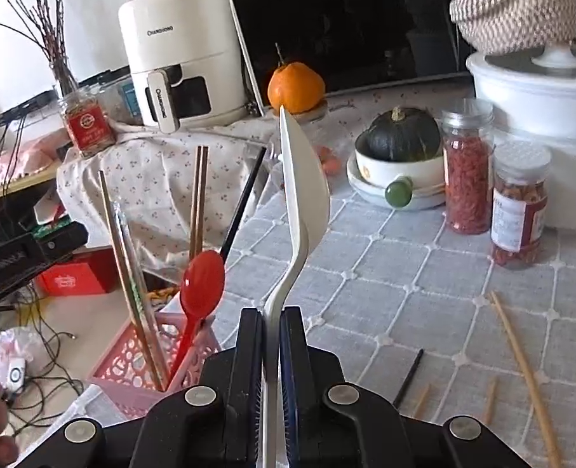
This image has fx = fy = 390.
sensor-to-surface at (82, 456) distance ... 57 millimetres
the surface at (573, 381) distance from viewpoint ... 234 millimetres
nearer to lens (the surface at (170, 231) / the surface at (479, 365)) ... the surface at (479, 365)
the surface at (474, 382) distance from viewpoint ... 271 millimetres
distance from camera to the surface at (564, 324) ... 280 millimetres
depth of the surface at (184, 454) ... 63 millimetres
